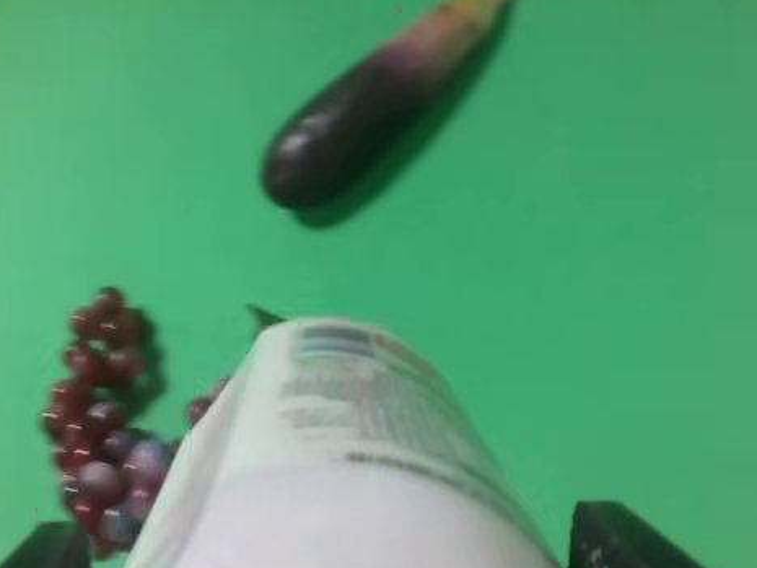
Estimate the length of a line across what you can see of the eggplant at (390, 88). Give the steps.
Real size ≈ 4.1 cm
Opposite edges: (364, 59), (417, 118)
Size in the image = √((417 − 364)² + (118 − 59)²) = 79 px
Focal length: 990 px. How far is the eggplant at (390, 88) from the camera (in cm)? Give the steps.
Distance from the camera = focal length × real size ÷ size in the image = 990 × 4.1 ÷ 79 = 51.4 cm
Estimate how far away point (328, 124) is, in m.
0.509
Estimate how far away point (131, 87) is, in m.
0.690
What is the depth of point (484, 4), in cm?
51.9
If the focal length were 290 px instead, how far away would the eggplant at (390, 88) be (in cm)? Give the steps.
Distance from the camera = focal length × real size ÷ size in the image = 290 × 4.1 ÷ 79 = 15.1 cm
